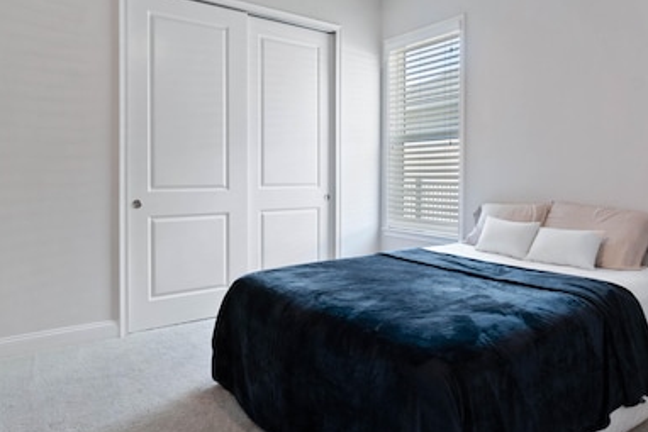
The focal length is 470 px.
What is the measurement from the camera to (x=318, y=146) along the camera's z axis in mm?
4268

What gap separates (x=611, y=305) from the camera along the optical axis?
1.90 m

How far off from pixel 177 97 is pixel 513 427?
121 inches

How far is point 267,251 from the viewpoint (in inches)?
160

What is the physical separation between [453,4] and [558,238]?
221 cm

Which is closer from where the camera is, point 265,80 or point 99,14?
point 99,14

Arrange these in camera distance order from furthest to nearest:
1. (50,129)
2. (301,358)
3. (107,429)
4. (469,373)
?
1. (50,129)
2. (107,429)
3. (301,358)
4. (469,373)

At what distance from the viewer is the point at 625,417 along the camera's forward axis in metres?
1.86

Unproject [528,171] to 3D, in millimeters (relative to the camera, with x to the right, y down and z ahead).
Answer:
(1496, -324, 3252)

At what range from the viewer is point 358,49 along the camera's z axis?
4.37 m

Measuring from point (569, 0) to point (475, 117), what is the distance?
1.04m

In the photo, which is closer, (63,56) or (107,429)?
(107,429)

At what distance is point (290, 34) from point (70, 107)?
184cm

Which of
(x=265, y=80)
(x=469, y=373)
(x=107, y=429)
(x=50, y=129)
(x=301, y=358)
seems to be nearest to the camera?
(x=469, y=373)

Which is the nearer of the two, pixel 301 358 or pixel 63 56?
pixel 301 358

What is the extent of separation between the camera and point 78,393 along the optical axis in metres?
2.56

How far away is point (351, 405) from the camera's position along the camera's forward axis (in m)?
1.56

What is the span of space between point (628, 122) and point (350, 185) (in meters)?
2.40

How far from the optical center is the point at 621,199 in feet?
8.92

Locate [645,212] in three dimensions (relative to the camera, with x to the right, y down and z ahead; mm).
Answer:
(1898, -22, 2585)

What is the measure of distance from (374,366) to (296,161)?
285 centimetres

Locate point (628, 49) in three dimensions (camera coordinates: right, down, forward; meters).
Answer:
(1.86, -1.01, 2.63)

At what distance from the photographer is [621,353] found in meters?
1.84
